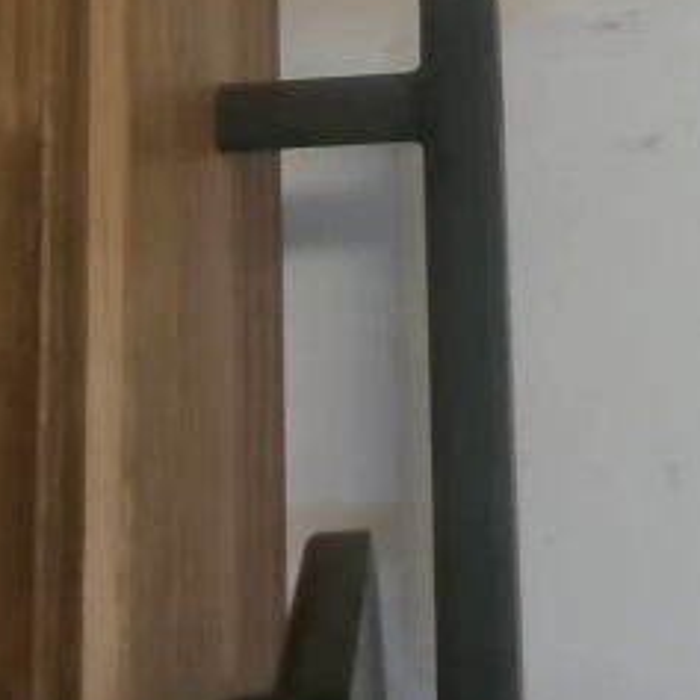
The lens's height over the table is three hundred ninety-one millimetres.
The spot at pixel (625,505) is zero millimetres above the table.
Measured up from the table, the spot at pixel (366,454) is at zero millimetres.
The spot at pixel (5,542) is one hundred thirty-seven millimetres above the table.
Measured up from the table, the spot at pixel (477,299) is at sixty-five millimetres.
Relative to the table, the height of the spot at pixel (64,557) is one hundred thirty-three millimetres.
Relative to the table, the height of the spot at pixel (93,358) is one hundred twenty-nine millimetres.
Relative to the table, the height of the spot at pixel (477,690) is forty-two millimetres.
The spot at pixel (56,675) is one hundred thirty-three millimetres above the table.
